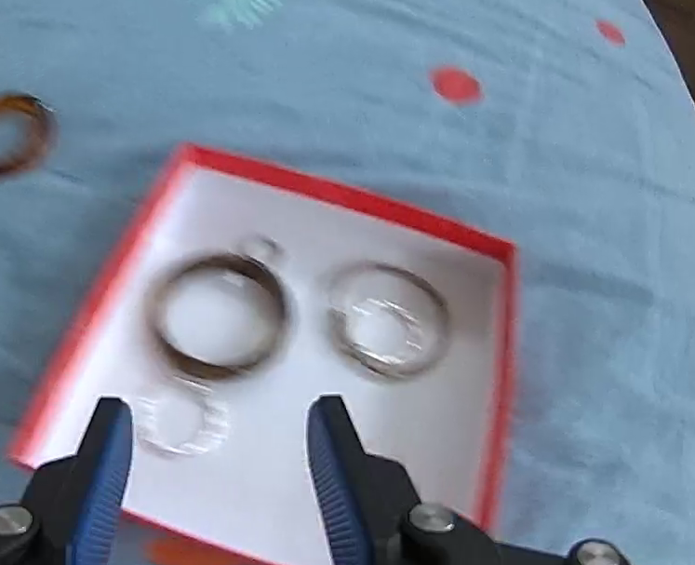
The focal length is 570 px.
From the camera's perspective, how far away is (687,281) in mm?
388

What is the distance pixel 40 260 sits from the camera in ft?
0.95

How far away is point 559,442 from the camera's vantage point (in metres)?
0.29

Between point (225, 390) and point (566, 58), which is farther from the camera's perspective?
point (566, 58)

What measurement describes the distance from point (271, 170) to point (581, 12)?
52.0cm

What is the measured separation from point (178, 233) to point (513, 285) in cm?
19.4

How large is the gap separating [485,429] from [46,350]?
9.03 inches

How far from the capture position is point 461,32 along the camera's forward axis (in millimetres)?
510

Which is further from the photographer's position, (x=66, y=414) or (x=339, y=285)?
(x=339, y=285)

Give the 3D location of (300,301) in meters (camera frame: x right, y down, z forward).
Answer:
(-0.026, 0.010, 0.319)

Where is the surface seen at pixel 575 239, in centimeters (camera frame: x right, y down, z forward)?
(16.1, -2.8, 37.7)

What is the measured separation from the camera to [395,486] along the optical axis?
9.1 cm

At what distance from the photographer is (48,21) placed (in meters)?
0.41

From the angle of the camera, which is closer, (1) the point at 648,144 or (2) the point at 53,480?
(2) the point at 53,480

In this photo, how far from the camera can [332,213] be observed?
13.24 inches

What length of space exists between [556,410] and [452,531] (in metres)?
0.25

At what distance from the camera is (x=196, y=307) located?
0.997 feet
